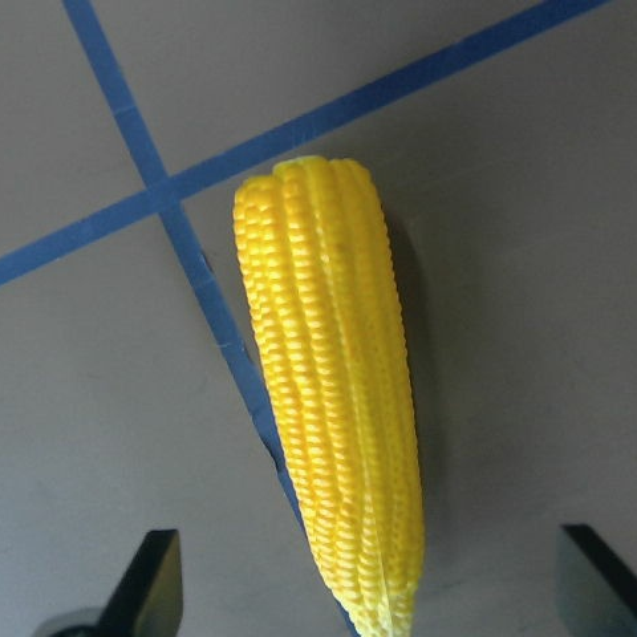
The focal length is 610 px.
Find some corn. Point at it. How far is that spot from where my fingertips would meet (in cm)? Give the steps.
Where the fingertips would meet: at (362, 541), depth ≈ 16.0 cm
Corn: at (309, 226), depth ≈ 19.0 cm
Ahead = object depth - fingertip depth = 19.0 - 16.0 = 3.0 cm
Right of the fingertips ≈ -1.4 cm
Down from the fingertips ≈ -8.7 cm
Distance = sqrt(ahead^2 + right^2 + down^2) = sqrt(3.0^2 + (-1.4)^2 + (-8.7)^2) = 9.3 cm
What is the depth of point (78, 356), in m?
0.24
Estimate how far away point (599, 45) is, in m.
0.22
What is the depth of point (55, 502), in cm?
25.4
